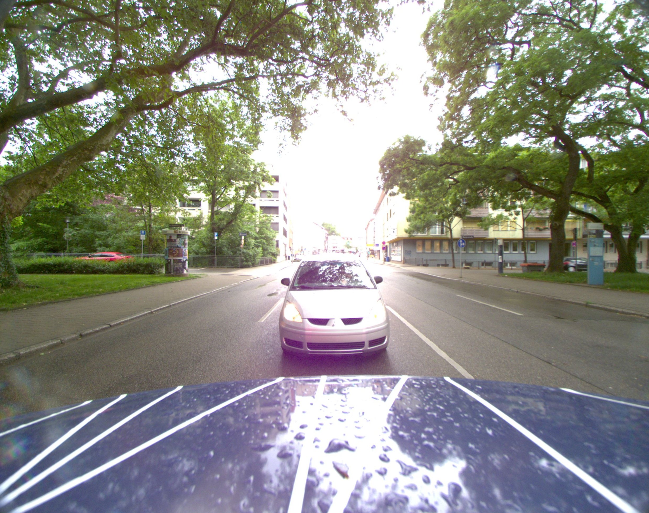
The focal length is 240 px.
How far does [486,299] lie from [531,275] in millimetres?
8343

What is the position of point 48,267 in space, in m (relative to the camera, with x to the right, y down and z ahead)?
(-18.12, 0.69, 15.72)

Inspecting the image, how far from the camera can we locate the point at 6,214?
7298 millimetres

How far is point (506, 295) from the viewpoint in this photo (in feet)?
33.0

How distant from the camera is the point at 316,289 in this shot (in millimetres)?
5390

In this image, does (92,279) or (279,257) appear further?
(279,257)

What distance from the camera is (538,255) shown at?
35092 millimetres

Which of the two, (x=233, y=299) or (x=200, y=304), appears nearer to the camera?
(x=200, y=304)

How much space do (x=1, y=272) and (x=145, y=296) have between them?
3.60 meters

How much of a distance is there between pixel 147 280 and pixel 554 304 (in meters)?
18.0

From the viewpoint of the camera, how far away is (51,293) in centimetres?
797

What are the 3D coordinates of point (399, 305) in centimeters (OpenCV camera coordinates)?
(234, 153, 746)

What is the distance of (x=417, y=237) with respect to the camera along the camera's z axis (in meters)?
33.5

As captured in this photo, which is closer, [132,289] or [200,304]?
[200,304]

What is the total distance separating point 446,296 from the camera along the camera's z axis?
943 cm

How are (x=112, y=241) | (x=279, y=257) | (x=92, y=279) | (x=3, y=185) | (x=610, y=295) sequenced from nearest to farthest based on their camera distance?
(x=3, y=185) → (x=610, y=295) → (x=92, y=279) → (x=112, y=241) → (x=279, y=257)

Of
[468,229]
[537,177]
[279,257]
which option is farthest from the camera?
[279,257]

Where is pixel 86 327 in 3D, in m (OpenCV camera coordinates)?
(-5.48, 1.63, 5.53)

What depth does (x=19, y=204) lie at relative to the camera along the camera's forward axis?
25.0 ft

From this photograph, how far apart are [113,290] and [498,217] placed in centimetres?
3744

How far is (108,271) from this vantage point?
53.5 ft

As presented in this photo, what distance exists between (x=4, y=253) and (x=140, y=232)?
71.4 ft

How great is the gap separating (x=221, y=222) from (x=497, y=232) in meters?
36.3
